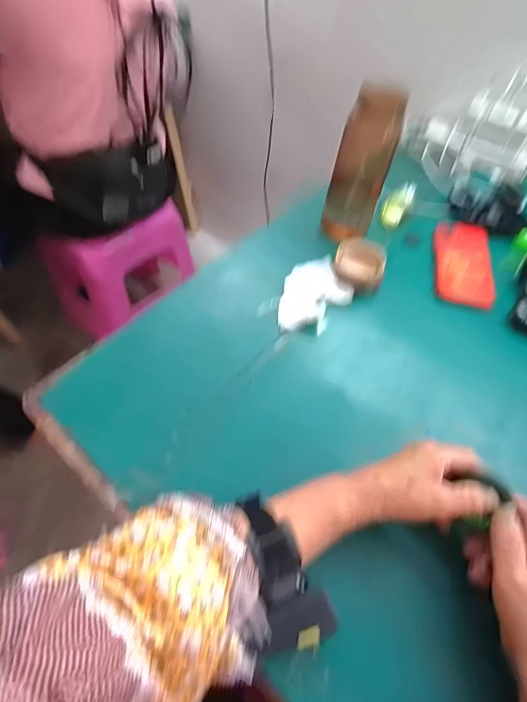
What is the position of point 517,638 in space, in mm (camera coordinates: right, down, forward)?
(175, 198, 249)

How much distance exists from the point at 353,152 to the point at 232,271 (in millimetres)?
228

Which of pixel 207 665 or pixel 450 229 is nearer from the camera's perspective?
pixel 207 665

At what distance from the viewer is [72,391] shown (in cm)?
38.4

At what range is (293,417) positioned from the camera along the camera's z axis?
1.264 ft

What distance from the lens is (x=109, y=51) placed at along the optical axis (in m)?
0.630

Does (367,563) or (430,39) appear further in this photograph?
(430,39)

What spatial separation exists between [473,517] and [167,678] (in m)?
0.259

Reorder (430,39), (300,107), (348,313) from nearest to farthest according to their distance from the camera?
(348,313), (430,39), (300,107)

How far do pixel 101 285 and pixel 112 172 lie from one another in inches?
11.46

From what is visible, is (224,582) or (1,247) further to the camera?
(1,247)

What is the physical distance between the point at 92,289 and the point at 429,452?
883 mm

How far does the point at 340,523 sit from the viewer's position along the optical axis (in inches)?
11.38

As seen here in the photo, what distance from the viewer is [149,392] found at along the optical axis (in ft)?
1.251

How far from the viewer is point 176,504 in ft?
0.908

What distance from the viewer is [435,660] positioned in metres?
0.279

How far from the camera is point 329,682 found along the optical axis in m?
0.268

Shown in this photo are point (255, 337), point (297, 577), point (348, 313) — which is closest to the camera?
point (297, 577)

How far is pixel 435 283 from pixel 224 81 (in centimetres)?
88.3

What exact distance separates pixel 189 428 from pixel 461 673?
0.292 m

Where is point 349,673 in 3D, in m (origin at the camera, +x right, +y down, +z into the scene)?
(0.065, 0.244, 0.272)

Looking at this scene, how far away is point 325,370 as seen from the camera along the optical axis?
431 mm

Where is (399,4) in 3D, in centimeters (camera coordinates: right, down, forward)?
(29.9, -76.3, 79.4)
